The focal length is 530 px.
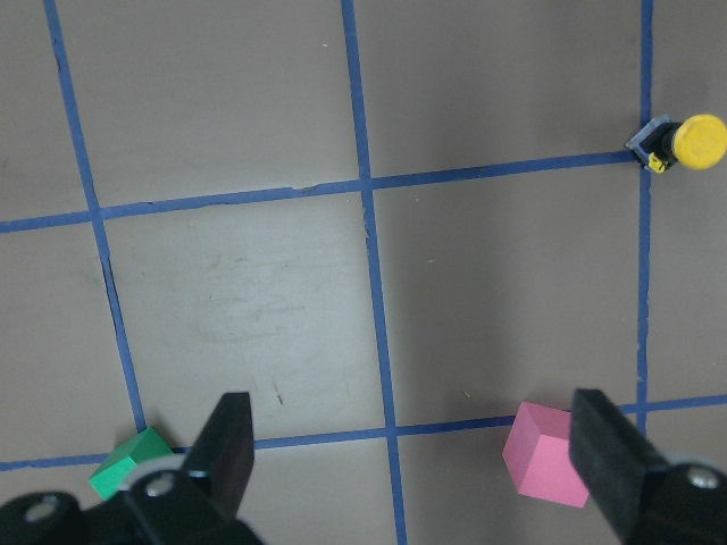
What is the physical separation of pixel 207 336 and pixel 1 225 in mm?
202

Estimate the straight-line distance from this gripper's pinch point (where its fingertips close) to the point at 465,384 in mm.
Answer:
352

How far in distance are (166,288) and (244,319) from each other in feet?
0.24

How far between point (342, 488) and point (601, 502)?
1.432 feet

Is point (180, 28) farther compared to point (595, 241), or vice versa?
point (595, 241)

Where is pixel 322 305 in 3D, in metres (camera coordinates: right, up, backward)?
(-0.046, -0.032, -0.480)

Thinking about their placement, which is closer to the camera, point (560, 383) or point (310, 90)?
point (310, 90)

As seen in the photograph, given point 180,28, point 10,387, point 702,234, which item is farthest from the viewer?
point 10,387

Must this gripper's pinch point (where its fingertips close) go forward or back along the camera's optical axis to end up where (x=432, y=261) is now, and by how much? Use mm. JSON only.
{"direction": "forward", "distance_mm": 311}

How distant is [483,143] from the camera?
448mm

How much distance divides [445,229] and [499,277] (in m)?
0.07

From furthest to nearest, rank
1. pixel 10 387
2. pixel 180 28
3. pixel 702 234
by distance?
pixel 10 387, pixel 702 234, pixel 180 28

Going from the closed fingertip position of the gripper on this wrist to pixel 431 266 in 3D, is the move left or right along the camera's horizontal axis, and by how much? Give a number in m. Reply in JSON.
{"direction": "right", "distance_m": 0.040}

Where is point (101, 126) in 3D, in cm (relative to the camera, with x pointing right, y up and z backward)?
(-22.8, 12.1, -44.5)

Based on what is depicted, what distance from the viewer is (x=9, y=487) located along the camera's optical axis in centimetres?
52.4

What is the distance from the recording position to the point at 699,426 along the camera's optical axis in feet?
1.66

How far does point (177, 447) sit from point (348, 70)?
38.4cm

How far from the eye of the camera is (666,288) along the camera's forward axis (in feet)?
1.56

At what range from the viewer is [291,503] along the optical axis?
52.7 cm

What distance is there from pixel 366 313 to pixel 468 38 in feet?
0.81

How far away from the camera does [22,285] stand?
47.6 centimetres

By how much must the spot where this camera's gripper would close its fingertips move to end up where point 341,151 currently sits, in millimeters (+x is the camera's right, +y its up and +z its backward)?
(-38, 140, -290)

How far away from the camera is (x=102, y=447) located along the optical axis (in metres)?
0.51

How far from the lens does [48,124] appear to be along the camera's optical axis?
44.4 cm

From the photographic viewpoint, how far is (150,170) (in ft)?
1.49

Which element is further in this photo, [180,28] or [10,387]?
[10,387]

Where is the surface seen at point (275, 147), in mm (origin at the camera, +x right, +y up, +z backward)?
(-82, 105, -448)
